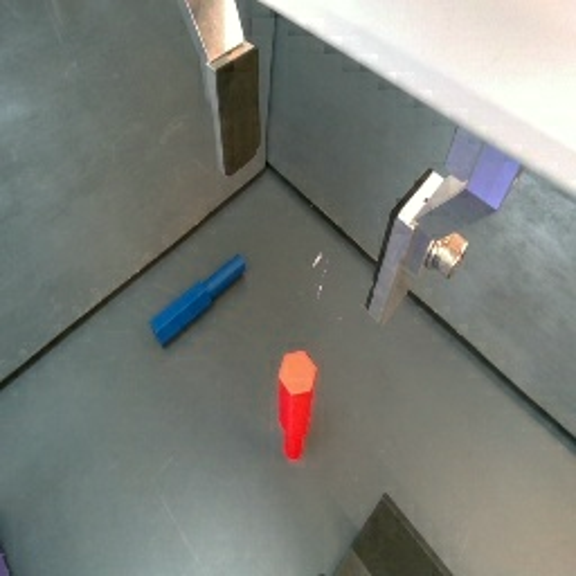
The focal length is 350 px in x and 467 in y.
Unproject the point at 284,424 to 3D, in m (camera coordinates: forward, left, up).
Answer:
(0.236, -0.002, -0.067)

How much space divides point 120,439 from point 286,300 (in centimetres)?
17.5

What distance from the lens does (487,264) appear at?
12.42 inches

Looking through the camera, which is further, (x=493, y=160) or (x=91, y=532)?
(x=91, y=532)

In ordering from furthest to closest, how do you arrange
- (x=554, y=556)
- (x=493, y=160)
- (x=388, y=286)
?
(x=554, y=556) → (x=388, y=286) → (x=493, y=160)

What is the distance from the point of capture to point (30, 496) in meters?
0.268

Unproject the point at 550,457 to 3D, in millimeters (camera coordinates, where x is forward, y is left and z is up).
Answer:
(282, -218, -102)

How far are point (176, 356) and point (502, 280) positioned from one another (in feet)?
0.975

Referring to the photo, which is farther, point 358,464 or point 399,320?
point 399,320

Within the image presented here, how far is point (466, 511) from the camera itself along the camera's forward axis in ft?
0.866

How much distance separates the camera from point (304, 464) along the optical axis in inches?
11.03

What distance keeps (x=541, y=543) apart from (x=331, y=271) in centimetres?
23.5

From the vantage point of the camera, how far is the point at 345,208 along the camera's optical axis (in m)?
0.386

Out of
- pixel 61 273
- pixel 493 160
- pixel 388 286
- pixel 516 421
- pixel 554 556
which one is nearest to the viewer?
pixel 493 160

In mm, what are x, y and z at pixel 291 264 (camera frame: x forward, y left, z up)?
(374, -11, 21)

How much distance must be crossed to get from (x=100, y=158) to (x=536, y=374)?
42.0cm

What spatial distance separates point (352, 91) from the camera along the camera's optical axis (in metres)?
0.383

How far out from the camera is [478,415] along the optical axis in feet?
0.979

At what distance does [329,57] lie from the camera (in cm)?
39.7

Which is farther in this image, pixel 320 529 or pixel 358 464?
pixel 358 464

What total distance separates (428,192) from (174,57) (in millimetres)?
343

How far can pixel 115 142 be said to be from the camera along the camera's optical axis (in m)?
0.344

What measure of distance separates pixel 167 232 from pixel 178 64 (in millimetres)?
135
